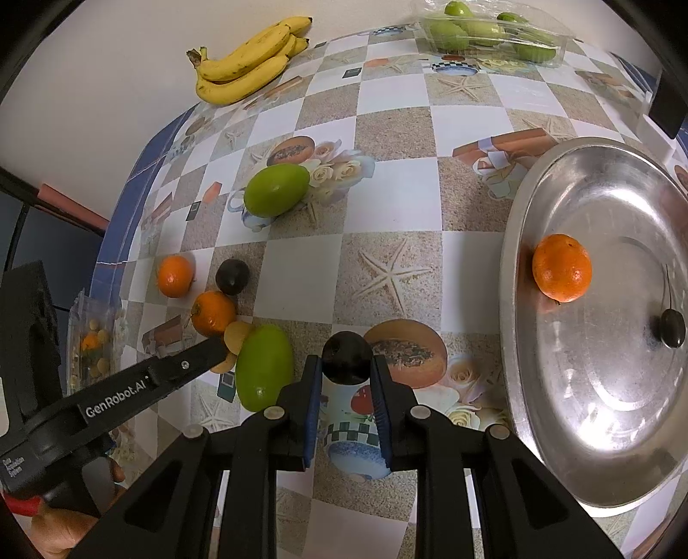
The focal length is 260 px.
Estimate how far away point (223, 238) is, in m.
0.223
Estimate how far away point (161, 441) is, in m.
0.204
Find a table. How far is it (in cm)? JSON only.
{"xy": [387, 129], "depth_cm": 18.1}
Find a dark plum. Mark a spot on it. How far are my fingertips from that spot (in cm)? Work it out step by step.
Where the fingertips would meet: at (345, 368), depth ≈ 12.9 cm
Dark plum: at (348, 358), depth ≈ 11.8 cm
Ahead = object depth − fingertip depth = 11.8 − 12.9 = -1.1 cm
Right of the fingertips ≈ 0.1 cm
Down from the fingertips ≈ -0.8 cm
Total distance = √(ahead² + right² + down²) = √((-1.1)² + 0.1² + (-0.8)²) = 1.4 cm
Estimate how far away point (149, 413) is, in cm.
22.1
